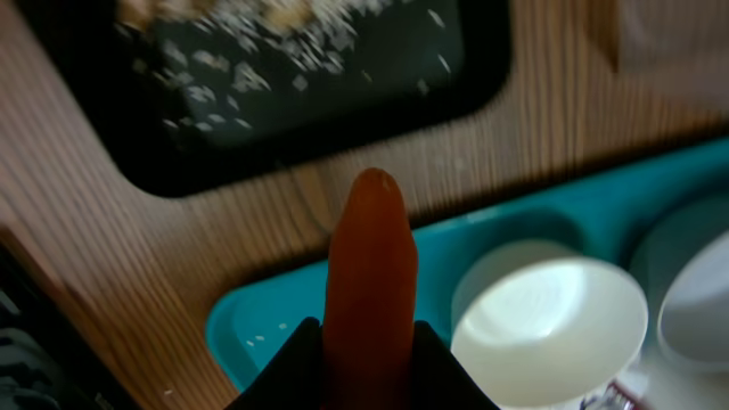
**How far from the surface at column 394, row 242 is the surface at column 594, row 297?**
9.4 inches

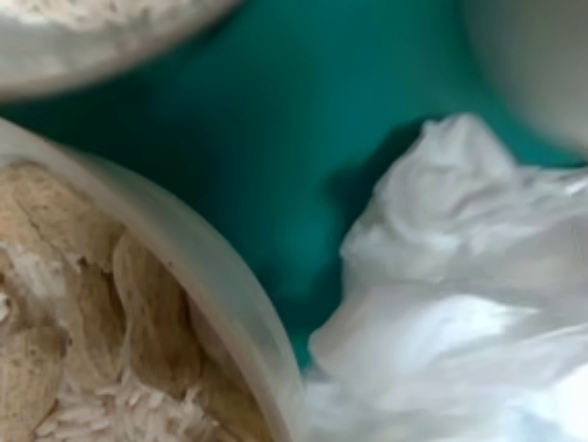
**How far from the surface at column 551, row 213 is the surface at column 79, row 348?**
3.4 inches

